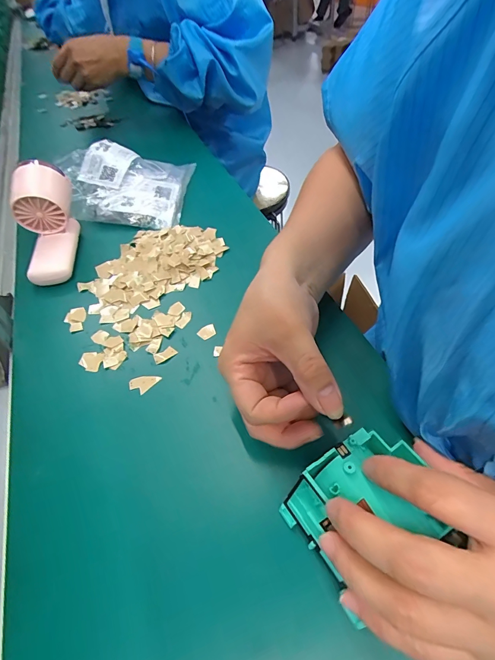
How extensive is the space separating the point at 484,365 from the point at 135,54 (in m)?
0.66

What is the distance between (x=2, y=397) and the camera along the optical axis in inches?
11.83

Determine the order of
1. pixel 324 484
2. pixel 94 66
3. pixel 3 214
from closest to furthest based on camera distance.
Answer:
pixel 324 484 < pixel 3 214 < pixel 94 66

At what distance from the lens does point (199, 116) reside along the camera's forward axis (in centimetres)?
64.5

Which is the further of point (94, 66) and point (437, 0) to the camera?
point (94, 66)

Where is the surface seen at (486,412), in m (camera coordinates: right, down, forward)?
(0.112, 0.039, 0.165)

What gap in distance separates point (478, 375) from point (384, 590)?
10.7cm

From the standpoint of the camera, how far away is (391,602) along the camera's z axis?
5.81 inches

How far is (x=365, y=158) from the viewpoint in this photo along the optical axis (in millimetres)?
271

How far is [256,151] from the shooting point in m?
0.79

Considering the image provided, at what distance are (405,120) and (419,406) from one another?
0.17 meters

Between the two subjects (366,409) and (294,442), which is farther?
(366,409)

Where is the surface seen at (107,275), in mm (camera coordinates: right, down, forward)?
(-153, -60, 384)

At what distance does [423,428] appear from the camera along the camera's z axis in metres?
0.22

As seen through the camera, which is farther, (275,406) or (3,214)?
(3,214)

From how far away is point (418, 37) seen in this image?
0.599ft

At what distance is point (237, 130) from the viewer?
2.394ft

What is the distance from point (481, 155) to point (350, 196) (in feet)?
0.54

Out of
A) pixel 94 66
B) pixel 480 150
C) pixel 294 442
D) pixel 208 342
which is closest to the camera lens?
pixel 480 150

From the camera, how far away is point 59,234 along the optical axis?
402 millimetres

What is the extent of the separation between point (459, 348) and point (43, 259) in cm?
39.4

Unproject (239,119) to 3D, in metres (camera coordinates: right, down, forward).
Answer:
(-0.016, -0.430, 0.712)

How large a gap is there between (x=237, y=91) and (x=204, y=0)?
127 millimetres
